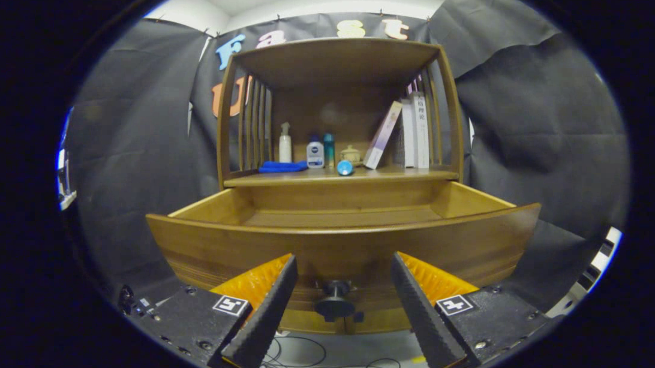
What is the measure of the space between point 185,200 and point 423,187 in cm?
134.6

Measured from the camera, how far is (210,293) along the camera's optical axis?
6.9 centimetres

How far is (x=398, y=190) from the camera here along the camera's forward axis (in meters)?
0.461

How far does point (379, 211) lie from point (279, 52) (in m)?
0.563

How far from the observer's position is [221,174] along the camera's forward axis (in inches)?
15.91

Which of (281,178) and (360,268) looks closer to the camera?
(360,268)

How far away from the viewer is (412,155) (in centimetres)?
54.7

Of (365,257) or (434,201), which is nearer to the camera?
(365,257)

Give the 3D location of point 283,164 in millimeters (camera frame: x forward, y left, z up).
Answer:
(628, 147, 73)

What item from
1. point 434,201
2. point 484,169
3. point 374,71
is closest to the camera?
point 434,201

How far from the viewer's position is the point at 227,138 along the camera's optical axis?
1.373ft

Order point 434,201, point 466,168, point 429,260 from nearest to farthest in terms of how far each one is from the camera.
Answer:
point 429,260 → point 434,201 → point 466,168

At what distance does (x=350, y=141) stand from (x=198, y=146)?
1043 millimetres

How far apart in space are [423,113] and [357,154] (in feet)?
0.921

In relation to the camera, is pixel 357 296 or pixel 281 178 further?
pixel 281 178

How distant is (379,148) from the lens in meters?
0.549

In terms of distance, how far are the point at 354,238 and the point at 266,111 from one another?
0.743 m

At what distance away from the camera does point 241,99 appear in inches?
19.22

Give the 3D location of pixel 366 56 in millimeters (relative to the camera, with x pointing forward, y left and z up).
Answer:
(432, -102, 425)

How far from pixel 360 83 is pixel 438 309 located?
31.79 inches

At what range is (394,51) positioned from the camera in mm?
380

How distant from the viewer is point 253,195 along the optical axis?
0.504 m

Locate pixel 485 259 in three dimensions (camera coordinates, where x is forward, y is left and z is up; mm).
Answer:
(146, -175, -101)
